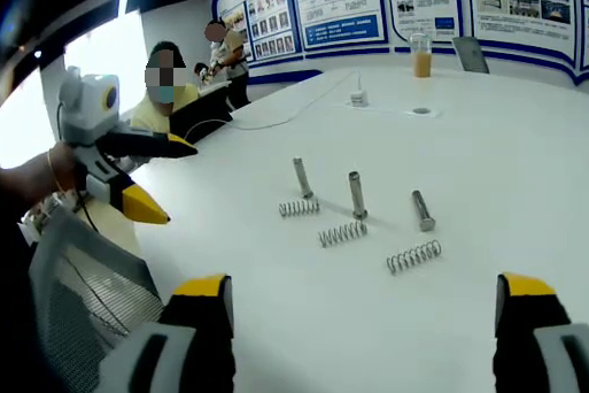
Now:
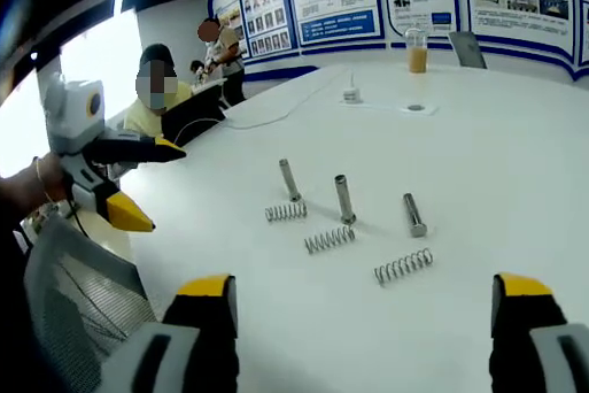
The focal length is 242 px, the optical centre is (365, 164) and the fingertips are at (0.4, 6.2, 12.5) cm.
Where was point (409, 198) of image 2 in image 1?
[417, 195]
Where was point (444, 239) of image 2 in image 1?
[451, 233]
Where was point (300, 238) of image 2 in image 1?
[313, 232]
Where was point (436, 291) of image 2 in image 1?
[442, 287]
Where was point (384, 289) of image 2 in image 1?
[393, 281]
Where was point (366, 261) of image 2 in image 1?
[376, 255]
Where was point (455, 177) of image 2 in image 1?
[460, 176]
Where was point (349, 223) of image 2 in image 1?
[361, 218]
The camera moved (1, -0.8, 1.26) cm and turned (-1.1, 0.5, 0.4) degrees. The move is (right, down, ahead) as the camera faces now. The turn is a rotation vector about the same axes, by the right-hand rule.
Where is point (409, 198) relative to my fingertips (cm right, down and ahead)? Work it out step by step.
In image 1: (417, 195)
Lens distortion: small
With the camera's turn undone = (417, 195) rotated by (1.1, -0.5, -0.4) degrees = (415, 190)
Disparity in y = 190 - 198 = -8 px, too small to triangulate
Depth ≈ 27.0 cm
Right of the camera = (x - centre x) × depth / focal length = (409 - 365) × 27.0 / 242 = 4.9 cm
Down from the camera = (y - centre y) × depth / focal length = (198 - 164) × 27.0 / 242 = 3.8 cm
Offset = (right, down, depth) - fingertips = (4.9, 3.8, 27.0) - (0.4, 6.2, 12.5) = (4.5, -2.4, 14.5) cm
Between the fingers? no
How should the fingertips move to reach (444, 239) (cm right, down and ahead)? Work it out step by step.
In image 1: (451, 233)
Lens distortion: small
With the camera's turn undone = (451, 233) rotated by (1.1, -0.5, -0.4) degrees = (449, 227)
Disparity in y = 227 - 239 = -12 px
Pixels from centre = 227 - 164 = 63 px
Depth = (focal length × move down - pixels from centre × move ahead) / disparity = (242 × (-0.8) - 63 × 1.26) / (-12) = (-193.6 - 79.38) / (-12) = -272.98 / (-12) = 22.7 cm
Right of the camera ≈ 8.0 cm
Down from the camera ≈ 7.6 cm
Offset = (right, down, depth) - fingertips = (8.0, 7.6, 22.7) - (0.4, 6.2, 12.5) = (7.6, 1.4, 10.2) cm
Between the fingers? no
